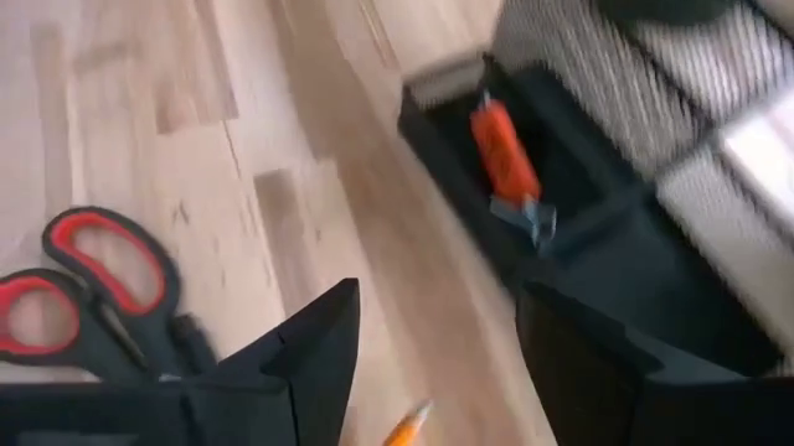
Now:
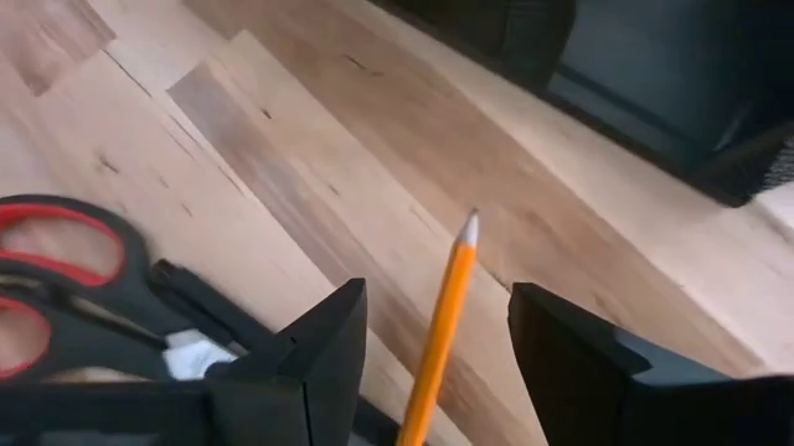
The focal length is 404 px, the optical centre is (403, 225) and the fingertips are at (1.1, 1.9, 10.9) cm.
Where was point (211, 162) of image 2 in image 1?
[259, 250]
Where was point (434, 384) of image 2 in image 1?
out of view
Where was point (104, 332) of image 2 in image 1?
[114, 346]
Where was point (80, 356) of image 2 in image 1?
[88, 359]
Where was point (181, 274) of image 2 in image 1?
[195, 334]
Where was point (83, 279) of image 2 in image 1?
[122, 300]
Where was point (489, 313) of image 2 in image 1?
out of view
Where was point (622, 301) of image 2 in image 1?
out of view
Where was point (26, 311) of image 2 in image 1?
[64, 300]
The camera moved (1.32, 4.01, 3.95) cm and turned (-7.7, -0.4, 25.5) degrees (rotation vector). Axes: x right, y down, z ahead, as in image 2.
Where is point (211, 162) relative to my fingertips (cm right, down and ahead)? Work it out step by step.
In image 1: (259, 250)
Lens distortion: small
With the camera's turn undone = (259, 250) rotated by (7.7, 0.4, -25.5) degrees = (276, 256)
Parallax in y = 256 - 162 = 94 px
Pixels from centre = 256 - 225 = 31 px
Depth = (focal length * move down - pixels from centre * move ahead) / parallax = (404 * 4.01 - 31 * 3.95) / 94 = (1620.04 - 122.45) / 94 = 1497.59 / 94 = 15.9 cm
Right of the camera = (x - centre x) * depth / focal length = (211 - 403) * 15.9 / 404 = -7.6 cm
Down from the camera = (y - centre y) * depth / focal length = (162 - 225) * 15.9 / 404 = -2.5 cm
From the fingertips = (right, down, depth) - fingertips = (-7.6, -2.5, 15.9) - (1.1, 1.9, 10.9) = (-8.7, -4.4, 5.0) cm
Between the fingers? no
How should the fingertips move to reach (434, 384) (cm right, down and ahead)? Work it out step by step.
In image 1: out of view, so can't triangulate
Depth by eye ≈ 12.5 cm
Right of the camera = (x - centre x) * depth / focal length = (434 - 403) * 12.5 / 404 = 1.0 cm
Down from the camera = (y - centre y) * depth / focal length = (384 - 225) * 12.5 / 404 = 4.9 cm
From the fingertips = (right, down, depth) - fingertips = (1.0, 4.9, 12.5) - (1.1, 1.9, 10.9) = (-0.1, 3.0, 1.6) cm
Between the fingers? no
